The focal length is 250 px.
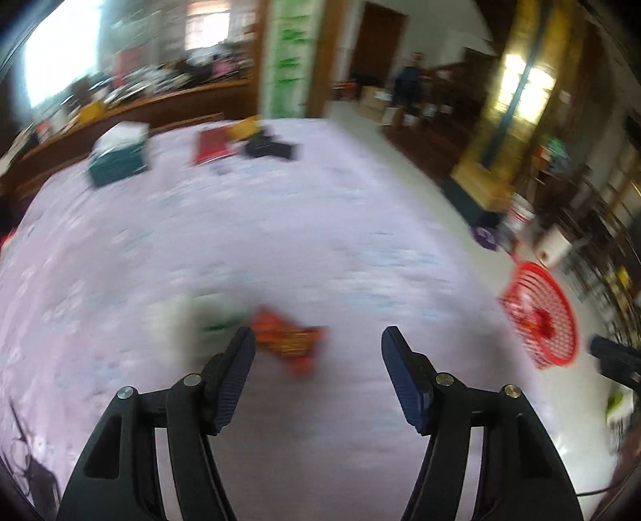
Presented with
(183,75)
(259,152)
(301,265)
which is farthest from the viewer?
(183,75)

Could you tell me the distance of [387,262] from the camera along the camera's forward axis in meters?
0.31

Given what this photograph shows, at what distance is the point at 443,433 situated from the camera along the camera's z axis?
0.175ft

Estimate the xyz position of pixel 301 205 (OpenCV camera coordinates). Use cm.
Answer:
(-2.6, -9.0, 36.0)

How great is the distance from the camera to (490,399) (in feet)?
0.20

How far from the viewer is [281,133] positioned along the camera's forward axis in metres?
0.53

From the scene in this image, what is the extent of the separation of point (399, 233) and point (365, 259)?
0.09 meters

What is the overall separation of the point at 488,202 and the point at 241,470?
2.11 metres

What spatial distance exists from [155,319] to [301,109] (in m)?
1.00

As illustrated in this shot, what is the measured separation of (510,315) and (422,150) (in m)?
2.58

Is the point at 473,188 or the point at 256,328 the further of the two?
the point at 473,188

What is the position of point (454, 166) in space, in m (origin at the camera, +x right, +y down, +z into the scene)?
(1.355, -1.003, 2.053)

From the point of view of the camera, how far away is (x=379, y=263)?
1.019ft

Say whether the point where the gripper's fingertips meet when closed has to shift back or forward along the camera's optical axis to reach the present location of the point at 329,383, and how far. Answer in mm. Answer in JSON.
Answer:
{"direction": "forward", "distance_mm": 80}

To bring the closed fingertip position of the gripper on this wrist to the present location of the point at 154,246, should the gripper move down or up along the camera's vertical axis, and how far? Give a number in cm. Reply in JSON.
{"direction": "up", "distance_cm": 6.1}

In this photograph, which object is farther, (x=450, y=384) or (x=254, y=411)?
(x=254, y=411)

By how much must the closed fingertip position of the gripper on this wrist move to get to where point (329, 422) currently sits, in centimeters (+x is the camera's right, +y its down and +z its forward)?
(0.9, 10.3, 5.7)

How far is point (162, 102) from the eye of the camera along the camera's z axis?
1.692 feet

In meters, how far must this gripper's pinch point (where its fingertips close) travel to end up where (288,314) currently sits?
0.12

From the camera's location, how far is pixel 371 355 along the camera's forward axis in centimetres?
23.3

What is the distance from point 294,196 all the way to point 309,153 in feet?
0.54

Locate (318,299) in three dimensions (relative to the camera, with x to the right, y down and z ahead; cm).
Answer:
(-0.1, 3.6, 26.6)

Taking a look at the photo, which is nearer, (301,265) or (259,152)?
(301,265)

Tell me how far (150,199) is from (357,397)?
409mm

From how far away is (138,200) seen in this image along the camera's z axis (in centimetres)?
32.2

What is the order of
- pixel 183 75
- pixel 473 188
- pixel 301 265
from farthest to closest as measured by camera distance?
pixel 473 188 > pixel 183 75 > pixel 301 265

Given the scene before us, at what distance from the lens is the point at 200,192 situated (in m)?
0.35
